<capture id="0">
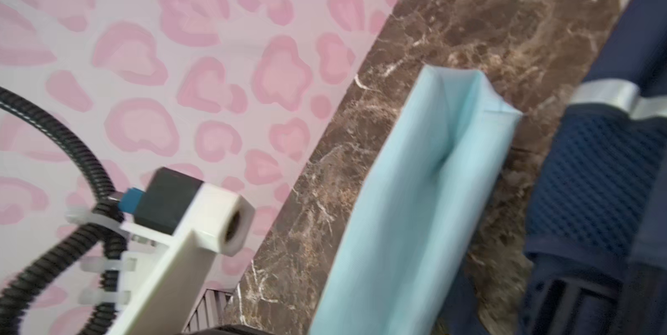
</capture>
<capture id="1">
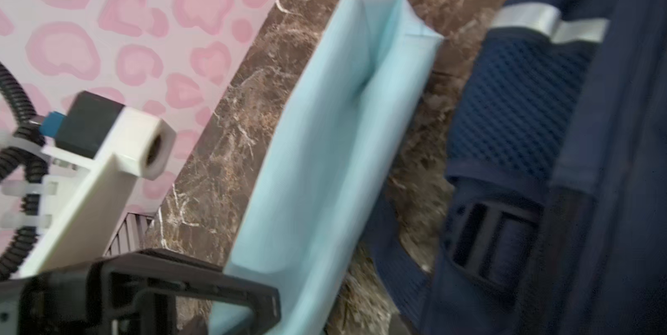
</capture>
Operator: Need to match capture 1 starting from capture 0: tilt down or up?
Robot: Down
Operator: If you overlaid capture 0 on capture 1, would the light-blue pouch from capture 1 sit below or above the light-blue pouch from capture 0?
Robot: Above
